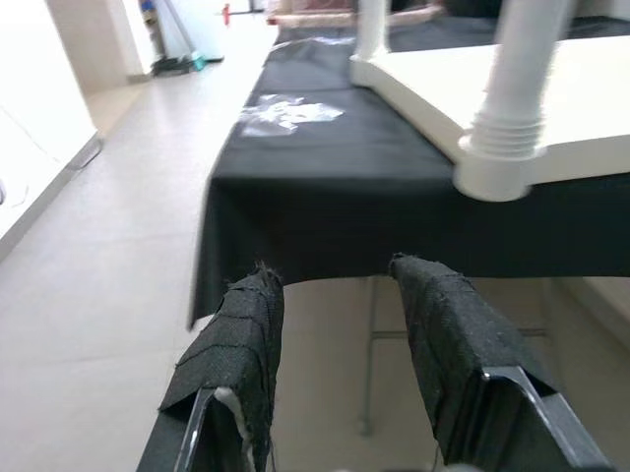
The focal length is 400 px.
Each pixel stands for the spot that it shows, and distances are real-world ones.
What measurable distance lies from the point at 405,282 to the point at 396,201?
0.805 feet

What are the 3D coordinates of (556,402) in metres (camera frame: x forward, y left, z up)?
(0.057, -0.034, -0.025)

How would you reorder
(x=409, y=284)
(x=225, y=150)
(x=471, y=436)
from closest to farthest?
(x=471, y=436), (x=409, y=284), (x=225, y=150)

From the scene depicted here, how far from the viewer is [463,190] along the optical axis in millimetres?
329

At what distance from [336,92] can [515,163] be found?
309 millimetres

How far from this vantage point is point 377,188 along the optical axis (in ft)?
1.089

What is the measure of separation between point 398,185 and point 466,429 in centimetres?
27.8

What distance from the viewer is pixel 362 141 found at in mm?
405

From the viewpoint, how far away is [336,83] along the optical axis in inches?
22.86

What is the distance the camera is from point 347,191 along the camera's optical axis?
334mm

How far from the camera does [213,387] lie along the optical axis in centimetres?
6.2

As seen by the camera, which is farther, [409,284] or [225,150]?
[225,150]

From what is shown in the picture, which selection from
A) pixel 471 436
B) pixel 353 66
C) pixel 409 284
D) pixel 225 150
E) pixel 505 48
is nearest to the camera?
pixel 471 436

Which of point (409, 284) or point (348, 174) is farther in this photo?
point (348, 174)

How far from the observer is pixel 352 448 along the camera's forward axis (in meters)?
0.820

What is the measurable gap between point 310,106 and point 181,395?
18.51 inches

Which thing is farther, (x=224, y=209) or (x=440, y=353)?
(x=224, y=209)

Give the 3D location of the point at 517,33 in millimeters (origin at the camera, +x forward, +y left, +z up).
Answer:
(269, -135, 136)

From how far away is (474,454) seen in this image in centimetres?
6.8

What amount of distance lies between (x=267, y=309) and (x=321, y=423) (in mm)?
878

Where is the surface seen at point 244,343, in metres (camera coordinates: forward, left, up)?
(0.069, 0.013, -0.019)

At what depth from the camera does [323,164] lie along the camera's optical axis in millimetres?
362
